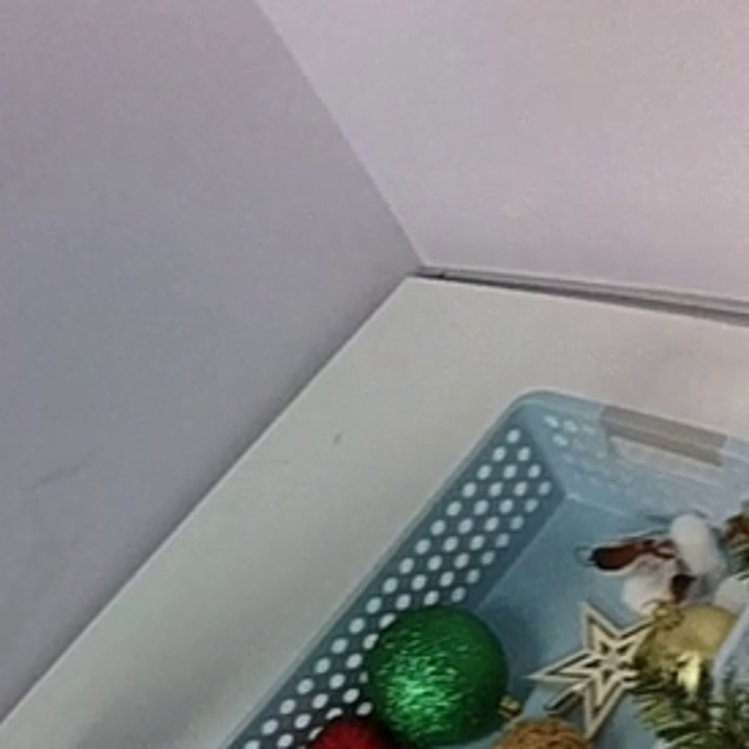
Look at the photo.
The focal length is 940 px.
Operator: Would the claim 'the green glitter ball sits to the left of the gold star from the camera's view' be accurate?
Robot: yes
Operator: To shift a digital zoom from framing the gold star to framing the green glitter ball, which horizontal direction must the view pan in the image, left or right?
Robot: left
